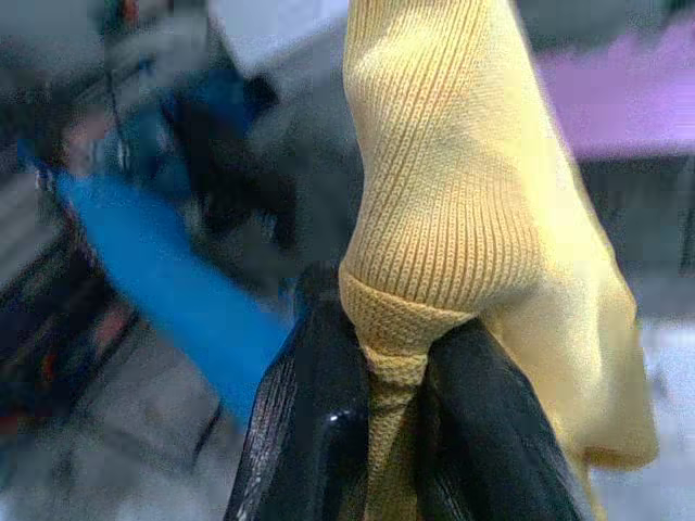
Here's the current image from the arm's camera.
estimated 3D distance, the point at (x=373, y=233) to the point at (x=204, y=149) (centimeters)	81
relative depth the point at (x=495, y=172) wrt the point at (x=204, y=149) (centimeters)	-73
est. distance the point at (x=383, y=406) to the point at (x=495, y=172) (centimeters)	4
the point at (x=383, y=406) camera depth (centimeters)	7
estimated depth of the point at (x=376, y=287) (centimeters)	6
